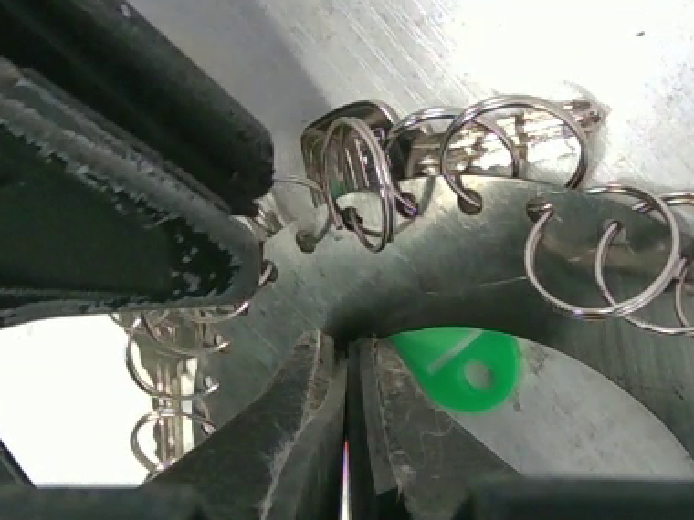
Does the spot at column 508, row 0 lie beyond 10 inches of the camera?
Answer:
no
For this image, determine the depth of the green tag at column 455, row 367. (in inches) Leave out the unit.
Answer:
5.5
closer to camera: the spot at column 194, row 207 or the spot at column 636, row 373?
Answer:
spot at column 194, row 207
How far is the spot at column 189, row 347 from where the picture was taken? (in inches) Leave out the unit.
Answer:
6.9
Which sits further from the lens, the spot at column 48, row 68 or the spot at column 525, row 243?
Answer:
spot at column 525, row 243
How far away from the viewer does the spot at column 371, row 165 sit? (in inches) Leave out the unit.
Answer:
5.4
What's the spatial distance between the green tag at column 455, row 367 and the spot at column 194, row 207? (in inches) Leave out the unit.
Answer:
2.4
